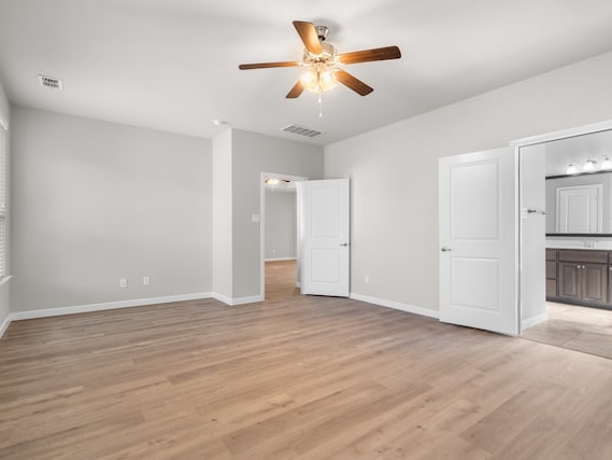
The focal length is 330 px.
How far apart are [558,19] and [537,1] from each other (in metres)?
0.35

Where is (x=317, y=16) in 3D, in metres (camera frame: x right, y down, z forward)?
(0.09, -1.60, 2.49)

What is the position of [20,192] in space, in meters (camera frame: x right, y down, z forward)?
(-3.71, -0.49, 4.39)

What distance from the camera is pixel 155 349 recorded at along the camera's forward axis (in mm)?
3273

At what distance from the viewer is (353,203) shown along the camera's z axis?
5708 mm

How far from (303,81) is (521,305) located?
337 centimetres

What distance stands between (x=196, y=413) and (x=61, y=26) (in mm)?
3091

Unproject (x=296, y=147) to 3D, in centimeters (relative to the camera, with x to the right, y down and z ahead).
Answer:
(-17, -149, 599)

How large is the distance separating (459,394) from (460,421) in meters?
0.35

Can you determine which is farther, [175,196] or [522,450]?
[175,196]

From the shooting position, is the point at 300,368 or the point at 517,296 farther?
the point at 517,296

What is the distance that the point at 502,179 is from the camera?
3623 millimetres

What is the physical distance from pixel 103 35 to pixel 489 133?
401cm

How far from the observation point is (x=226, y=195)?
5401 millimetres

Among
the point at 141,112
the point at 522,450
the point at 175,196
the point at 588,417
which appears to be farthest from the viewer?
the point at 175,196

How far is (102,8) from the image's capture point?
2.43 meters

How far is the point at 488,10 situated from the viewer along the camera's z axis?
241 cm

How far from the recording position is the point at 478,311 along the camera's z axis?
383cm

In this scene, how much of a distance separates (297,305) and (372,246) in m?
1.53

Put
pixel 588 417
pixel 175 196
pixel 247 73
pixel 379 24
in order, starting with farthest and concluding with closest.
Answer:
pixel 175 196 → pixel 247 73 → pixel 379 24 → pixel 588 417

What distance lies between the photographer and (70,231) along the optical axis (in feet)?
15.4

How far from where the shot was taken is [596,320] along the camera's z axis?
163 inches

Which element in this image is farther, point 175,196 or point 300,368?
point 175,196
